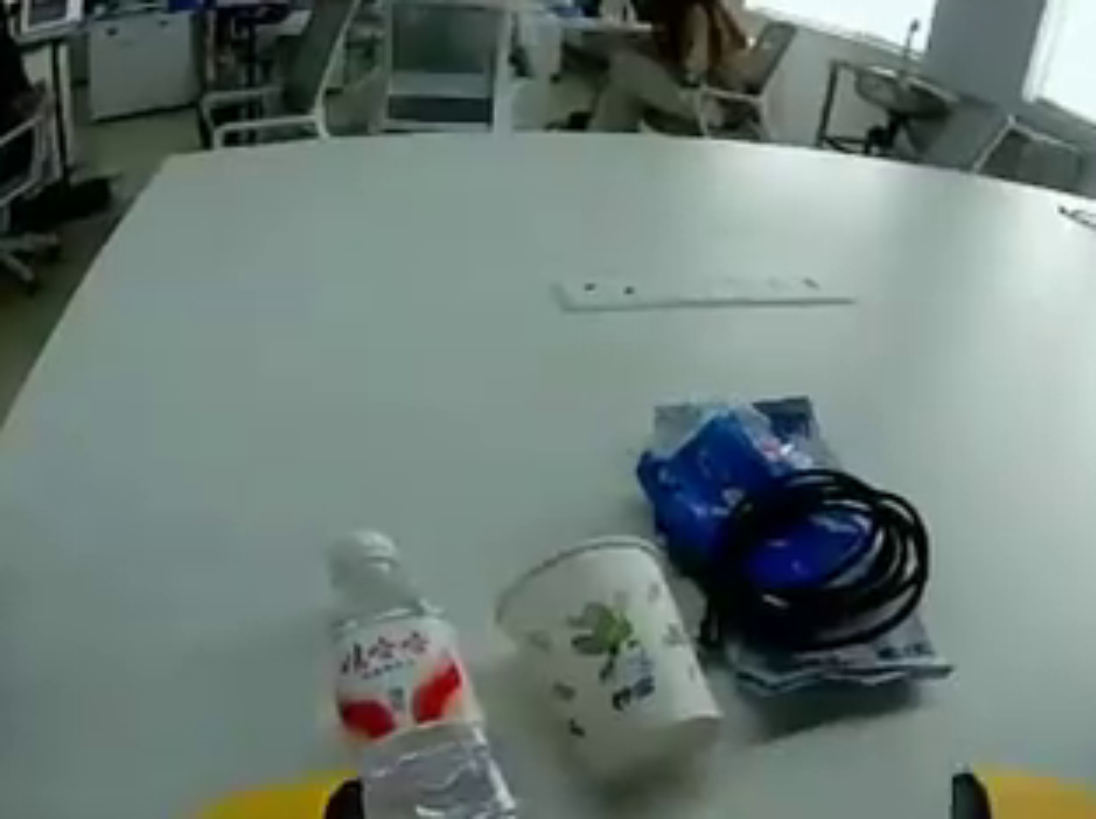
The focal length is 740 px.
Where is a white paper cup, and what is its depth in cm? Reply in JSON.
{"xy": [593, 624], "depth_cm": 26.6}
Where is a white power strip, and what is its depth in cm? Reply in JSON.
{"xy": [579, 292], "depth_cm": 60.9}
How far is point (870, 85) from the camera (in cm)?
285.2
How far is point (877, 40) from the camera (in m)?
3.170
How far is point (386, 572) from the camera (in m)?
0.299
